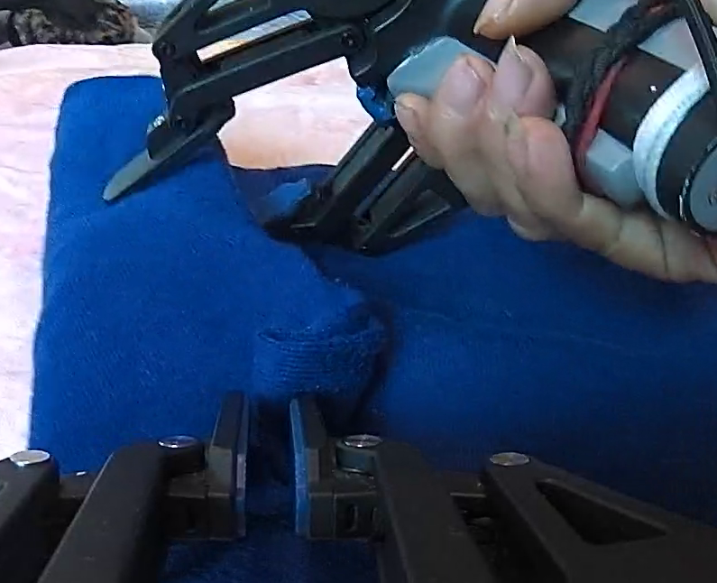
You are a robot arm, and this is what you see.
1. From the camera's point of view, is the spot at [133, 67] or the spot at [336, 145] farther away? Use a full sentence.
Between the spot at [336, 145] and the spot at [133, 67], the object deeper in the scene is the spot at [133, 67].
2. How far from the camera would you say the spot at [50, 37] is? Use a full sentence.
Seen from the camera, the spot at [50, 37] lies at a depth of 64.0 cm.
3. Range to the spot at [671, 202]? Use a full sentence.
The z-distance from the camera to the spot at [671, 202] is 12.5 cm.
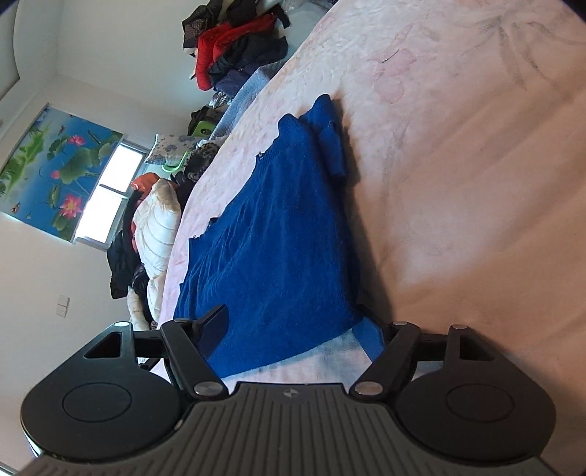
4. From the camera's point of view, is the spot at [365, 321] or the spot at [366, 383] farther away? Use a full sentence.
Between the spot at [366, 383] and the spot at [365, 321], the object deeper in the scene is the spot at [365, 321].
5. How far from the camera would you say the spot at [455, 119] is? Use a full sentence.
Seen from the camera, the spot at [455, 119] lies at a depth of 12.4 cm.
6. Range to the spot at [112, 278]? Use a full sentence.
The z-distance from the camera to the spot at [112, 278] is 126.9 cm.
